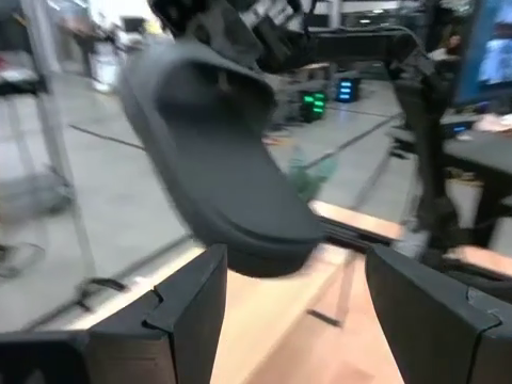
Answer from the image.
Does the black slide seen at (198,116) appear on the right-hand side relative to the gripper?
no
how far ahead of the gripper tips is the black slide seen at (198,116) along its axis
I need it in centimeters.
14.2 centimeters
